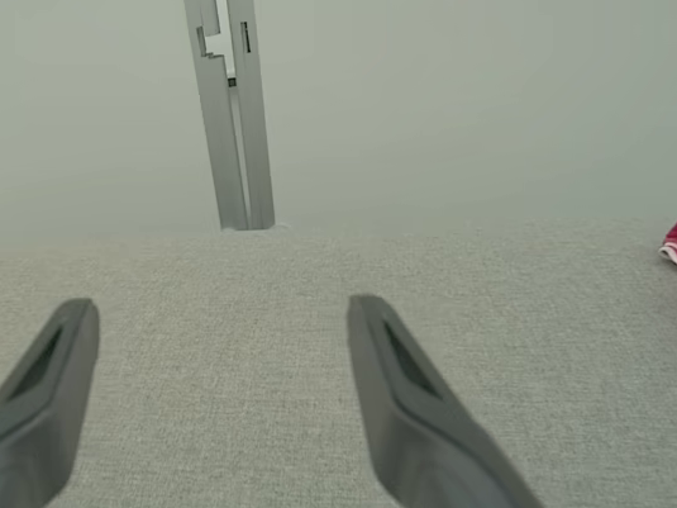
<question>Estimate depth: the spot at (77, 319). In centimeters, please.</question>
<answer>9.6 centimeters</answer>
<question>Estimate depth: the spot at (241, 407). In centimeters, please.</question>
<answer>31.1 centimeters</answer>
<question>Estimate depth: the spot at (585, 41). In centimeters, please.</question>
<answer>74.9 centimeters</answer>
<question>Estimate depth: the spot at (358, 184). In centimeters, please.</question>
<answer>83.2 centimeters</answer>
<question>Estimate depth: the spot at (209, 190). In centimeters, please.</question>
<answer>84.1 centimeters</answer>
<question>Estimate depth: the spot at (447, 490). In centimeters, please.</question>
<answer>7.6 centimeters</answer>
